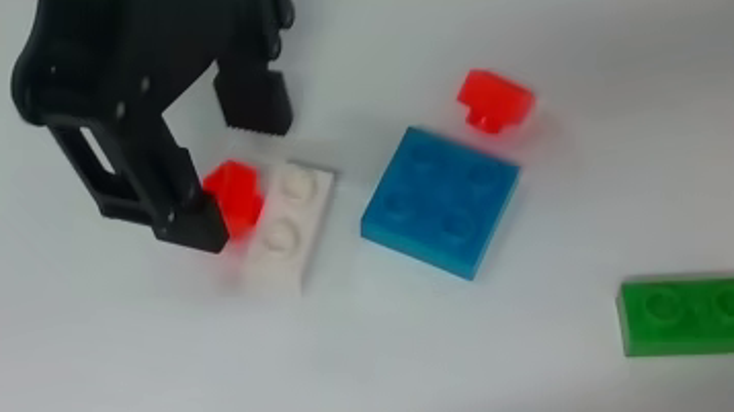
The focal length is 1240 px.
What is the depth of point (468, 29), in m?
0.35
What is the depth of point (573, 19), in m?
0.35
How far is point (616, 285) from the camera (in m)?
0.31
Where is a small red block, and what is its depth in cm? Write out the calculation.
Pixel: (230, 189)
Endpoints: (222, 162), (255, 228)
Size in the image = sqrt((255 - 222)^2 + (228 - 162)^2) = 74 px
Physical size: about 2.0 cm
Distance from the camera = focal length * physical size / size in the image = 1240 * 2.0 / 74 = 33.5 cm
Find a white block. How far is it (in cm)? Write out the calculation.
Pixel: (290, 224)
Endpoints: (268, 286), (309, 168)
Size in the image = sqrt((309 - 268)^2 + (286 - 168)^2) = 125 px
Physical size: about 3.3 cm
Distance from the camera = focal length * physical size / size in the image = 1240 * 3.3 / 125 = 32.7 cm
